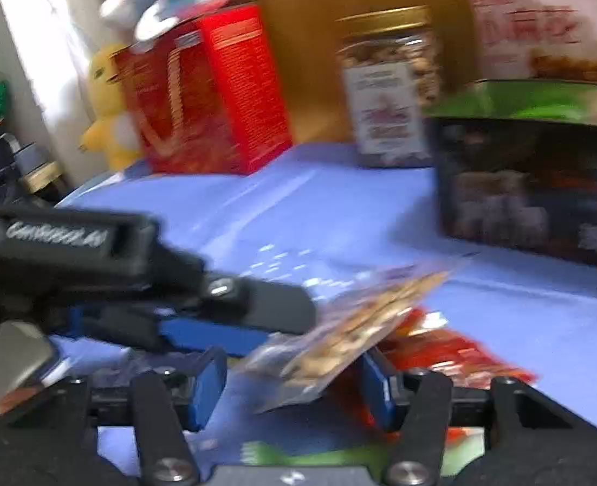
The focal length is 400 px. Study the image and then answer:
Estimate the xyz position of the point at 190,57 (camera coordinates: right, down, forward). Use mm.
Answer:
(-123, -215, 417)

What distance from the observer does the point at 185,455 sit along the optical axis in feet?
0.19

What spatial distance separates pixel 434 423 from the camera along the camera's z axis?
0.227ft

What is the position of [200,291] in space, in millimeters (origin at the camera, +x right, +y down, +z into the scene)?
(-33, 16, 132)

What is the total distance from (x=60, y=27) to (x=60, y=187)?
36.1cm

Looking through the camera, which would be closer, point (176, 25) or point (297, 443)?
point (297, 443)

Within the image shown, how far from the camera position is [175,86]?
455mm

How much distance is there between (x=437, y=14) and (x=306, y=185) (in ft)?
0.78

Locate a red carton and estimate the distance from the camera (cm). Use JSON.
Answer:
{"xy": [202, 88], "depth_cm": 43.6}

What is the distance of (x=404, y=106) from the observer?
355mm

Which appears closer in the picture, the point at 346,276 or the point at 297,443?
the point at 297,443

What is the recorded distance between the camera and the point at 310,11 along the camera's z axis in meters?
0.44

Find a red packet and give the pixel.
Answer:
(447, 348)

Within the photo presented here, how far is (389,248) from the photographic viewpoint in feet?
0.88

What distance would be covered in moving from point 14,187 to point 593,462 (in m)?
0.96

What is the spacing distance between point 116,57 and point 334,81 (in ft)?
1.02

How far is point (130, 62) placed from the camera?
47.8 cm

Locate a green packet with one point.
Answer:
(335, 458)

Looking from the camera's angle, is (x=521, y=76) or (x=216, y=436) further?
(x=521, y=76)

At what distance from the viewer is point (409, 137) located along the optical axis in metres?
0.37
